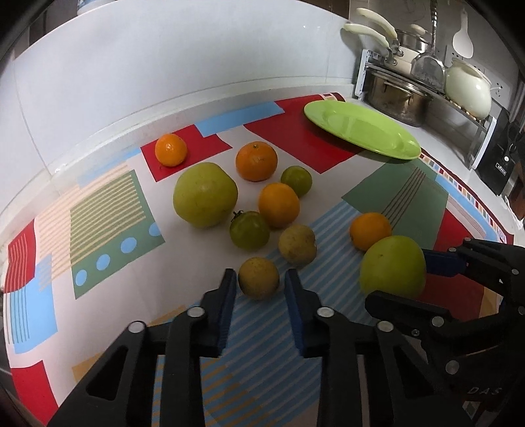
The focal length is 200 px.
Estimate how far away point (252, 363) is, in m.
0.10
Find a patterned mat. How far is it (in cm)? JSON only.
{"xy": [108, 210], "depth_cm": 17.4}
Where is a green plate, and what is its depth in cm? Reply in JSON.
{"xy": [361, 128], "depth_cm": 30.1}
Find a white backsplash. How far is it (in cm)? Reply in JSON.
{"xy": [164, 66], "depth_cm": 19.0}
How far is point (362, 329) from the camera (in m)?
0.07
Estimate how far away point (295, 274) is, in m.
0.11
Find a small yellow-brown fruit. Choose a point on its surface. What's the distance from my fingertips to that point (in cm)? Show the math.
Where the fingertips would meet: pixel (260, 275), depth ≈ 13.1 cm
Small yellow-brown fruit: pixel (258, 283), depth ≈ 11.3 cm
Forward = object depth − fingertip depth = 11.3 − 13.1 = -1.8 cm
Right of the fingertips ≈ -0.1 cm
Down from the fingertips ≈ 0.0 cm
Total distance = √(forward² + right² + down²) = √((-1.8)² + (-0.1)² + 0.0²) = 1.8 cm
